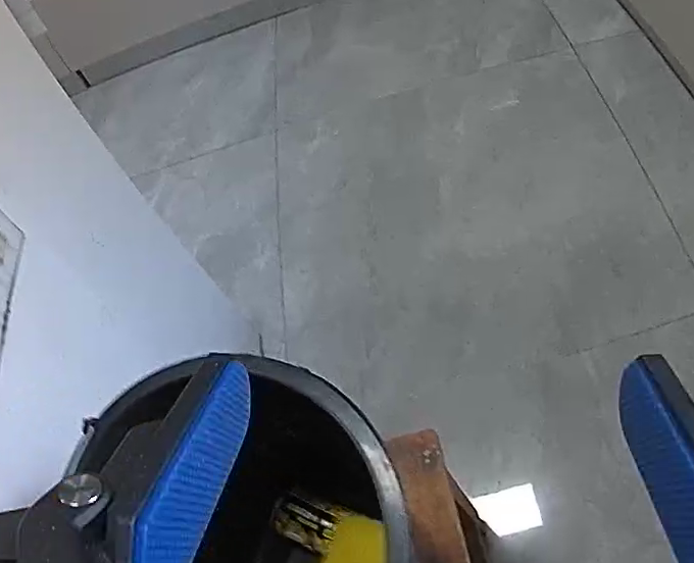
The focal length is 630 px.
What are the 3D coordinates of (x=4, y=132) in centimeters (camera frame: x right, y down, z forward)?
(-37.0, -14.4, 58.5)

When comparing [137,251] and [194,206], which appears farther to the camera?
[194,206]

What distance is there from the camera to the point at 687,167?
110.4 cm

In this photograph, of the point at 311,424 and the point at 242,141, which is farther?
the point at 242,141

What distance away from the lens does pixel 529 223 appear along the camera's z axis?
3.804 feet

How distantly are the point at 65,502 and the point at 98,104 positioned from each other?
2.030m

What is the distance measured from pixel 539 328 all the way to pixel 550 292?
7.5 cm

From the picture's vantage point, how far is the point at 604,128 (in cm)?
122.0

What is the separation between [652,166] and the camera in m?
1.132

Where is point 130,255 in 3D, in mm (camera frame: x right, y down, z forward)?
(-293, -29, 812)

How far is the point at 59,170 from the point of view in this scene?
685 mm

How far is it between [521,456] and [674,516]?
36.51 inches

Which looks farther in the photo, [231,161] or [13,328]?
[231,161]

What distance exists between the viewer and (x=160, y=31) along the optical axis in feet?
5.883

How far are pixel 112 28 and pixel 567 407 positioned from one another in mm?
1674

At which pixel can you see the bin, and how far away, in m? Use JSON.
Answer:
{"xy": [385, 475], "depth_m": 0.324}

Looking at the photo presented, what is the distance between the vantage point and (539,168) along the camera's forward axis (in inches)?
47.96

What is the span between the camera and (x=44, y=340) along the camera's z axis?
1.935ft
